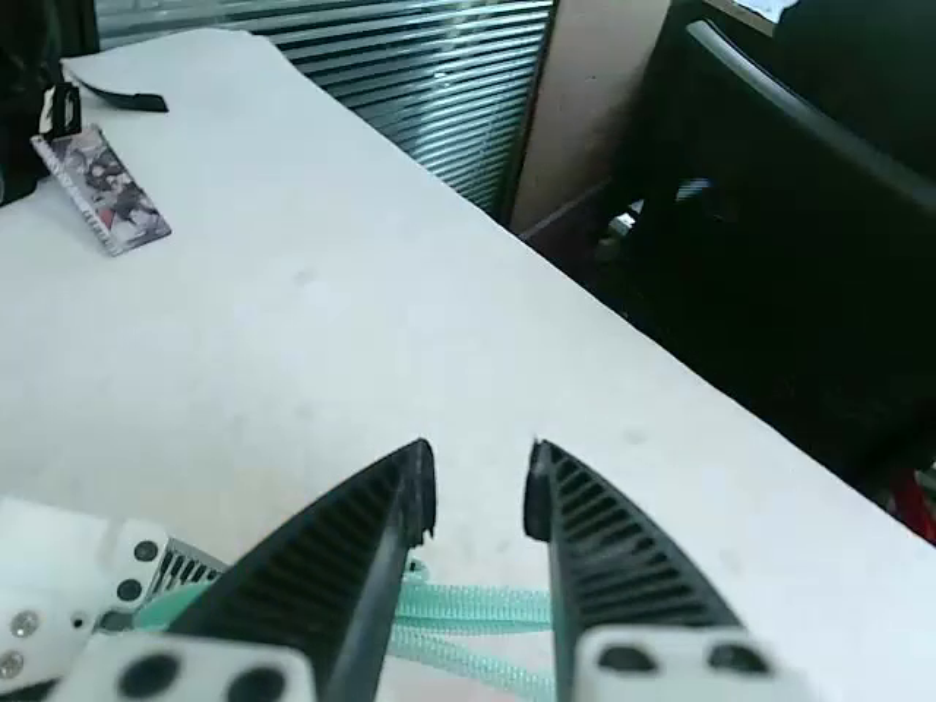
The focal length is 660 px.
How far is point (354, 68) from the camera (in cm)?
99.9
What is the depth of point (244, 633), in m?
0.082
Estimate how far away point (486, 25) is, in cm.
116.4
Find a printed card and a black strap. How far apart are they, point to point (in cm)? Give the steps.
Printed card: at (111, 190), depth ≈ 50.0 cm
Black strap: at (123, 98), depth ≈ 60.5 cm
Gap in the image plane ≈ 12.0 cm
Depth gap = 60.5 − 50.0 = 10.5 cm
Distance = √(gap in the image plane² + depth gap²) = √(12.0² + 10.5²) = 15.9 cm
